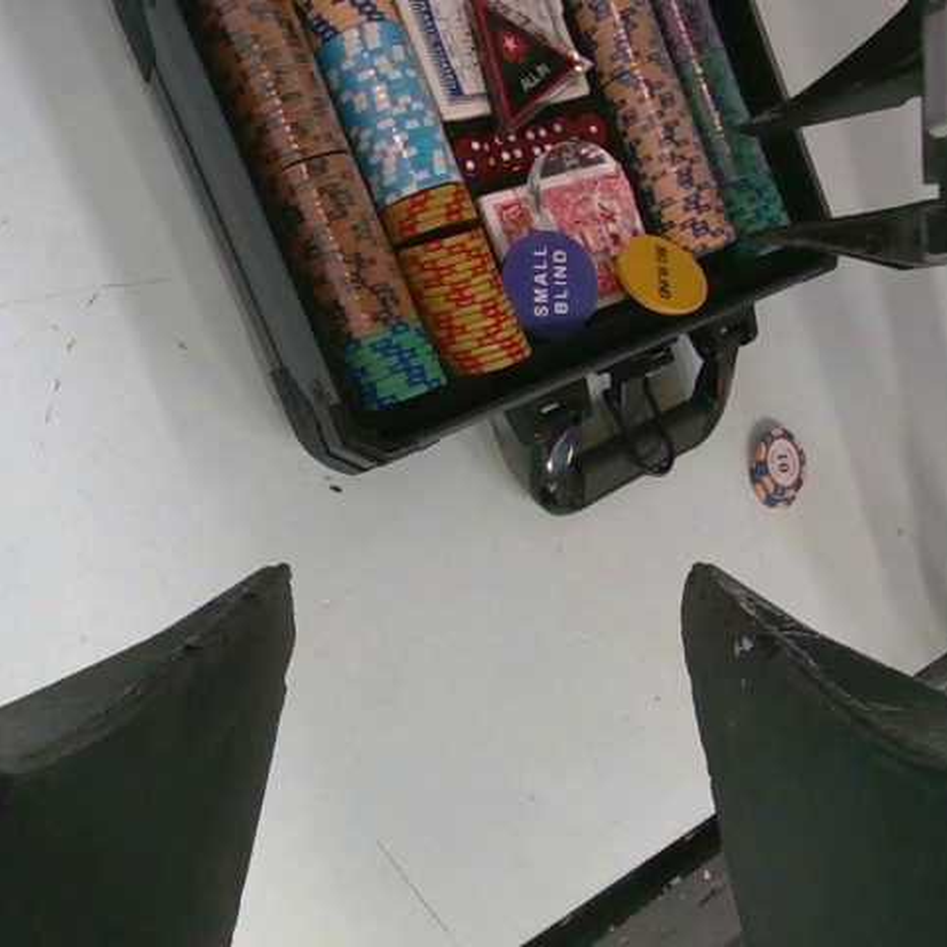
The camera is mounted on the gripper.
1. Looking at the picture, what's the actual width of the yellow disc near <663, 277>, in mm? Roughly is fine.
Approx. 45 millimetres.
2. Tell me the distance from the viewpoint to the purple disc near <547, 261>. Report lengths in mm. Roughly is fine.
Approx. 376 millimetres.
